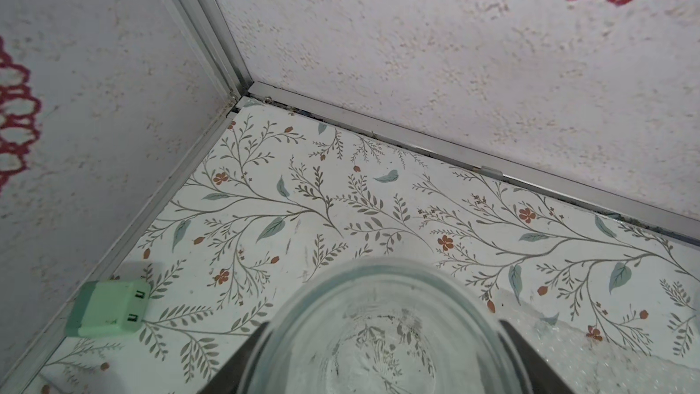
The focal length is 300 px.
the green block approach depth from the jaw tips:
4 inches.
the green block sideways correction:
Left 9 inches.
